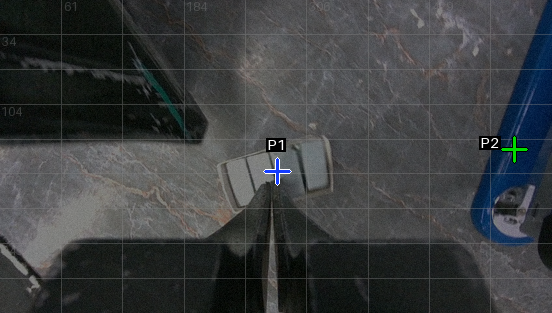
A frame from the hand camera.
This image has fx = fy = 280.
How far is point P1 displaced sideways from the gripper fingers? Right 0.3 centimeters.
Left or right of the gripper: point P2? Right.
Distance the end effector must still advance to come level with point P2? ~1.0 centimeters.
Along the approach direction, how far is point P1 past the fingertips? ~1.0 centimeters.
